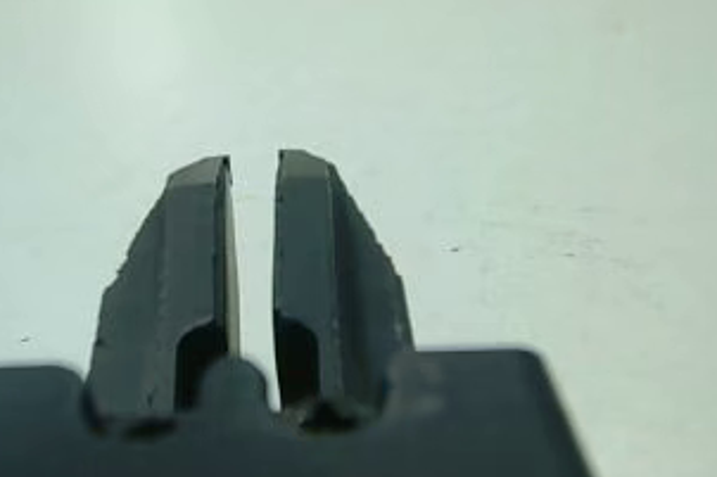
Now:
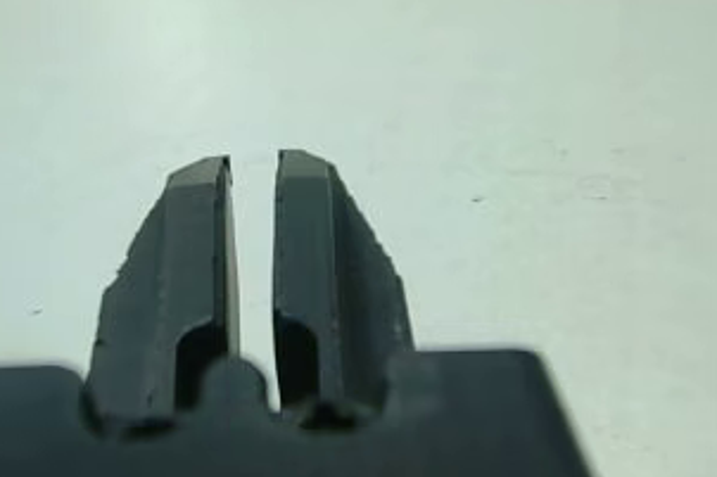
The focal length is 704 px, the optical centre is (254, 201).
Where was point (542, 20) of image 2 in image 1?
[517, 71]
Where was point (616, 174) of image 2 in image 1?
[584, 229]
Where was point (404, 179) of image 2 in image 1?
[384, 223]
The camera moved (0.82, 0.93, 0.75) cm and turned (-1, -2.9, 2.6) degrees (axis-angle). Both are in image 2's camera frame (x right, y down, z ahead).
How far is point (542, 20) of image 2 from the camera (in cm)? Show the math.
Match in image 1: (517, 71)
Lens distortion: small
Without the rotation = (517, 71) rotated by (1, 2.9, -2.6) degrees = (553, 43)
Shift in y = 43 - 20 = 23 px
Pixels from centre = 43 - 201 = -158 px
Depth = (focal length * move down - pixels from centre * move ahead) / shift = (704 * 0.93 - (-158) * 0.75) / 23 = (654.72 - (-118.5)) / 23 = 773.22 / 23 = 33.6 cm
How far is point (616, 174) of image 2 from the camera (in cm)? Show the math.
Match in image 1: (584, 229)
Lens distortion: small
Without the rotation = (584, 229) rotated by (1, 2.9, -2.6) degrees = (629, 201)
Shift in y = 201 - 174 = 27 px
Pixels from centre = 201 - 201 = 0 px
Depth = (focal length * move down - pixels from centre * move ahead) / shift = (704 * 0.93 - 0 * 0.75) / 27 = (654.72 - 0) / 27 = 654.72 / 27 = 24.2 cm
